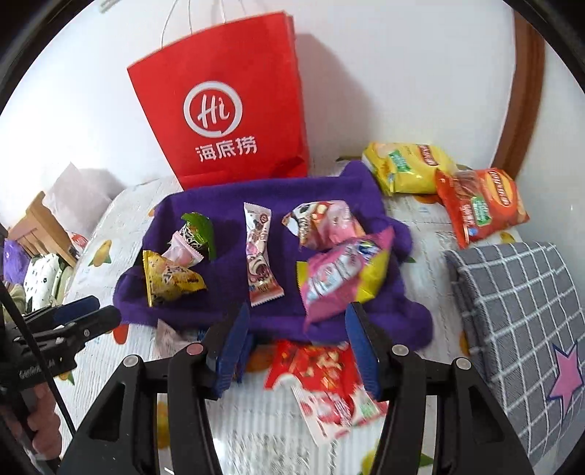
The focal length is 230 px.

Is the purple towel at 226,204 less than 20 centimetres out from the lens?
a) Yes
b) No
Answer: b
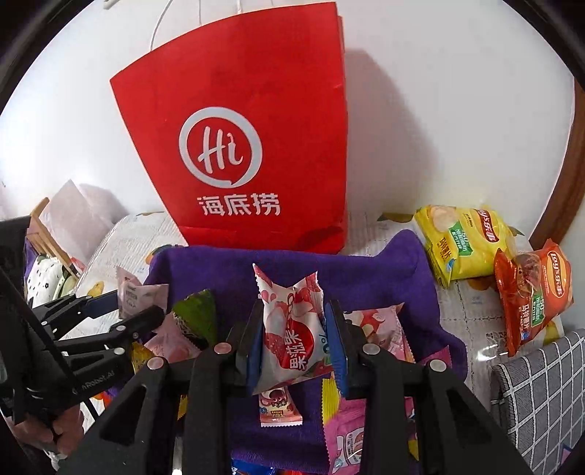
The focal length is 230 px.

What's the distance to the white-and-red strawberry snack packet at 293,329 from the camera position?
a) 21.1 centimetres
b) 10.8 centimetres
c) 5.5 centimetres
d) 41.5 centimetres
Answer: b
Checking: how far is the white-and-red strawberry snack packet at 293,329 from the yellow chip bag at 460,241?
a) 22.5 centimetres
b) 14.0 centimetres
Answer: a
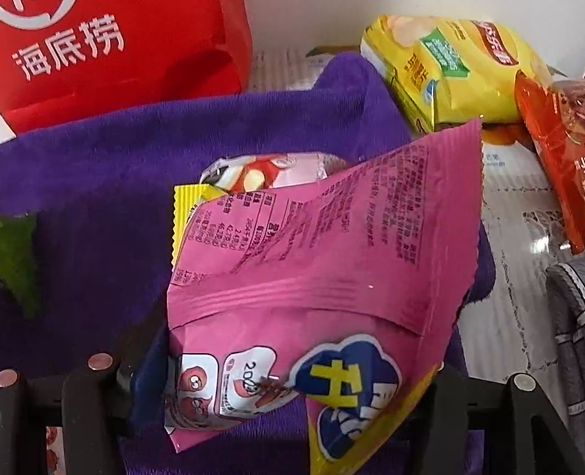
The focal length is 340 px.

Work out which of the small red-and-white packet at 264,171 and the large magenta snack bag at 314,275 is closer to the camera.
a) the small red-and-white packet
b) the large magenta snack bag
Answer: b
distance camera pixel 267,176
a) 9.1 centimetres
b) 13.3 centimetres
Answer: b
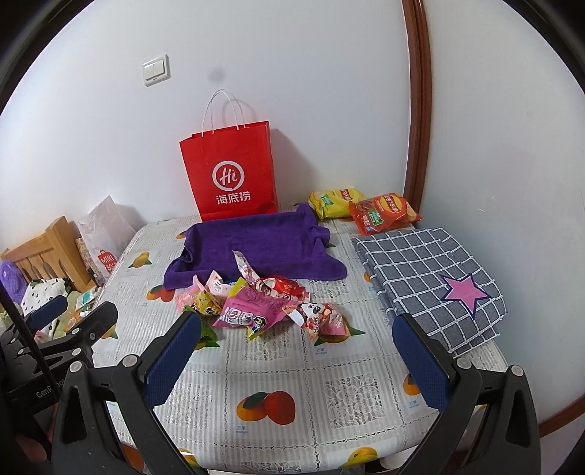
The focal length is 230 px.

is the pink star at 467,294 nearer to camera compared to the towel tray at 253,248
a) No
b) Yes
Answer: b
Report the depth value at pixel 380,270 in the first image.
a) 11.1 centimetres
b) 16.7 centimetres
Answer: b
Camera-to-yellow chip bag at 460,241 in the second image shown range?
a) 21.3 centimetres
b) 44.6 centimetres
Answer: a
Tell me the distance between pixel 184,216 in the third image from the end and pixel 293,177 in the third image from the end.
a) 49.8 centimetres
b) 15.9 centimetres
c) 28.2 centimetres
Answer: b
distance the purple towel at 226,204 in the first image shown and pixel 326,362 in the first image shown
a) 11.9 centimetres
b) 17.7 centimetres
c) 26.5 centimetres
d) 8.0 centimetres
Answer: c
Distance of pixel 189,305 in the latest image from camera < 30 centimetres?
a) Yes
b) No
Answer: b
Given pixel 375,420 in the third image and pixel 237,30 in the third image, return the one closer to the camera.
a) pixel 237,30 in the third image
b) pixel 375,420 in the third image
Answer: b
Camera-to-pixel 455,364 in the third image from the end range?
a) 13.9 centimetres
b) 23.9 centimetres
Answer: a
